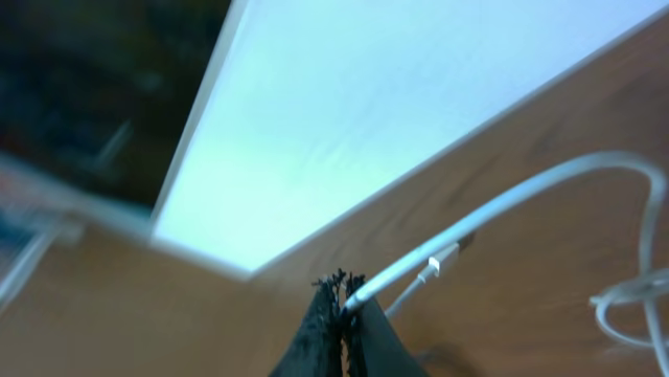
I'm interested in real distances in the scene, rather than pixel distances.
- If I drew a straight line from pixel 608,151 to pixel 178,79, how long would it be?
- About 28.3 inches, straight-line.
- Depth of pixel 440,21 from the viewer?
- Looks like 15.4 inches.
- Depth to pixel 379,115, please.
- Looks like 20.2 inches.
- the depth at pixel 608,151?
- Roughly 12.8 inches from the viewpoint.
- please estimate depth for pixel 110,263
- Looks like 39.6 inches.
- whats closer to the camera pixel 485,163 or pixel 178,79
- Going with pixel 485,163.
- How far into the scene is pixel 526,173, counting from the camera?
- Roughly 15.6 inches.
